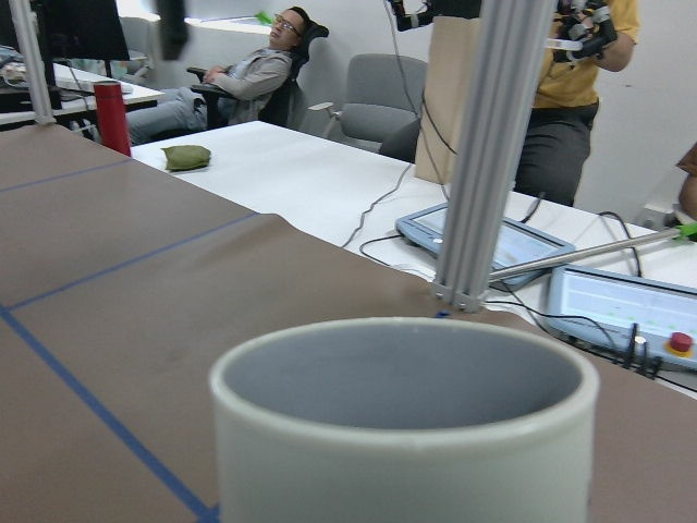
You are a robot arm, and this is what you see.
The surface at (147, 474) closer than the surface at (64, 271)? (Y/N)
Y.
Which one is less deep in the scene, the surface at (315, 218) or the surface at (52, 290)?
surface at (52, 290)
Quick one: depth of the surface at (491, 59)? Report lengths in inches.
19.6
Next: depth of the surface at (296, 149) minus depth of the surface at (252, 317). Report lengths in inches.
36.6
Report the point-to-point distance between the surface at (252, 317) and the surface at (491, 59). Report lengths in inches.
15.3
